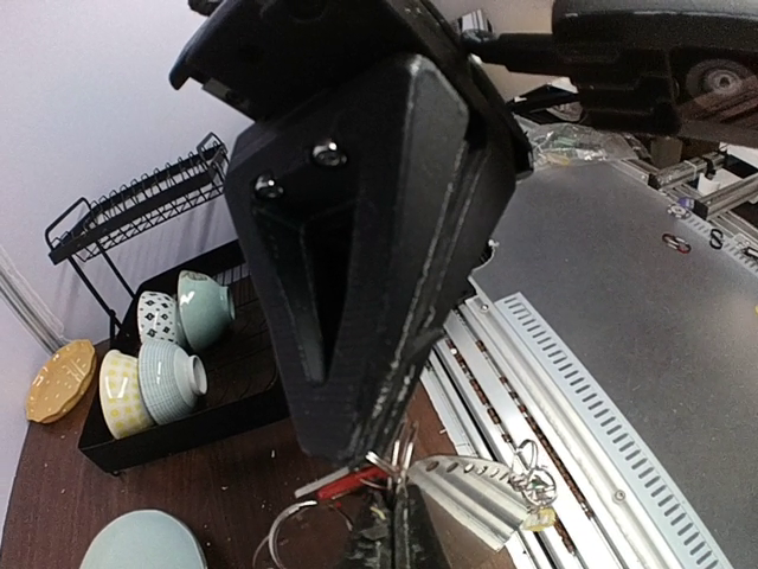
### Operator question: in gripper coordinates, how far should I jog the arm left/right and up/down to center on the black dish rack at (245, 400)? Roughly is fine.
You'd move 6 inches left and 6 inches down.

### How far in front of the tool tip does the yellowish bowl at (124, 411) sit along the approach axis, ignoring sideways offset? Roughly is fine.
About 9 inches, forward only.

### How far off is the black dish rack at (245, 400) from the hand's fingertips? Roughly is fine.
That's about 13 inches.

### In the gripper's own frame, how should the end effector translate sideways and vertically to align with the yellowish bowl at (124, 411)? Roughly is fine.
Move the gripper 12 inches left and 8 inches down.

